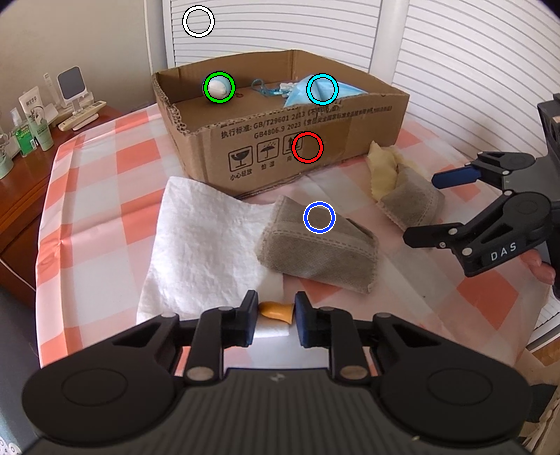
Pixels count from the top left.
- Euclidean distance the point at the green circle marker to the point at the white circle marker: 557 mm
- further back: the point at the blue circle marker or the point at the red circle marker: The point at the red circle marker
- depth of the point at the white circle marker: 576 mm
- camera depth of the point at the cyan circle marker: 277 mm
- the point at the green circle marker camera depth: 305 mm
